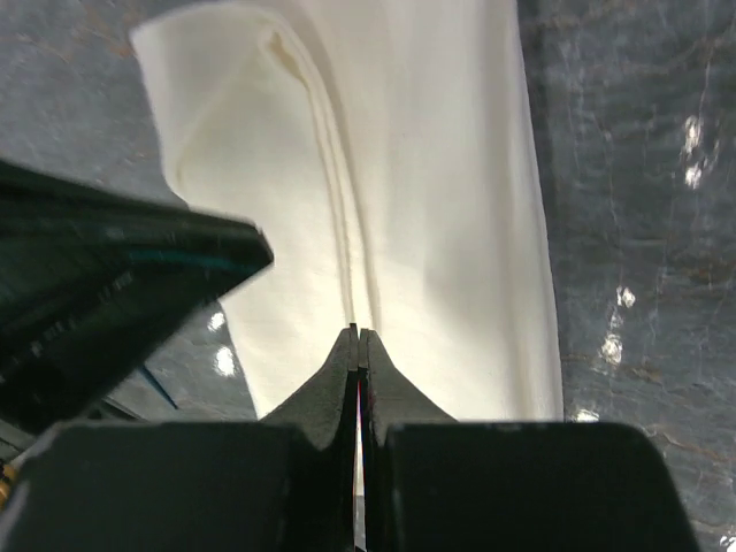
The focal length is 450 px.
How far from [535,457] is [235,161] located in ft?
0.62

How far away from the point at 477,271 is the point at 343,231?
5.8 cm

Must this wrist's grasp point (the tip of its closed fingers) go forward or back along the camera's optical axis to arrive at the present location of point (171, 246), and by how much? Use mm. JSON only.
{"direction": "back", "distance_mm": 24}

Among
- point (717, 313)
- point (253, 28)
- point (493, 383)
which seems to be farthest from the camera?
point (493, 383)

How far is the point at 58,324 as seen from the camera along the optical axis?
0.11 metres

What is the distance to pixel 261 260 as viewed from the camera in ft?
0.47

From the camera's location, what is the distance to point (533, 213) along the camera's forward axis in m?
0.15

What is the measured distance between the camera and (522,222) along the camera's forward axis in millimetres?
156

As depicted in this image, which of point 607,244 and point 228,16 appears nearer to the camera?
point 607,244

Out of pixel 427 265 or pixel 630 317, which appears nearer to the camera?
pixel 630 317

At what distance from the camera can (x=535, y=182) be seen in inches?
5.88

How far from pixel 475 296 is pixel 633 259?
0.06 m

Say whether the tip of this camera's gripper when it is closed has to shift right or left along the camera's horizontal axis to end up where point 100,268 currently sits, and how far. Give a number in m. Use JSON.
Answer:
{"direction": "left", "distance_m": 0.066}

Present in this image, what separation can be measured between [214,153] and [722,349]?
204mm

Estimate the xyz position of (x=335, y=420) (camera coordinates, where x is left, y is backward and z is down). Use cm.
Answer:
(0.5, -7.7, 2.5)

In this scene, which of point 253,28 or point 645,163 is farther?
point 253,28

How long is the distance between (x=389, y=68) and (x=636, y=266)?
0.11m

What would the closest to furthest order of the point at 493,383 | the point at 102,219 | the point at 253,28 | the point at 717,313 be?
the point at 102,219 → the point at 717,313 → the point at 253,28 → the point at 493,383

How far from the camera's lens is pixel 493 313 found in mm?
174

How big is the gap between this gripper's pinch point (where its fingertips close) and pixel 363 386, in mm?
50

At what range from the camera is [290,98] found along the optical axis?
0.17 metres

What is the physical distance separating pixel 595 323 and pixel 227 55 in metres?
0.17

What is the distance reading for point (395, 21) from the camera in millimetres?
146

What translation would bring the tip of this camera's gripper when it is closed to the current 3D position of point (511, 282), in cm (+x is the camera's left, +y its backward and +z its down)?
(-5.6, -1.7, -1.9)

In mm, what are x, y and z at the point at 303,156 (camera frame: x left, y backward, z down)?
(26, -183, -49)

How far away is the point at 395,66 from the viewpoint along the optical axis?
15.3 centimetres

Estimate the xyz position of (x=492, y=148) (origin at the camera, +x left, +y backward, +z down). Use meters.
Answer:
(-0.042, -0.150, -0.043)
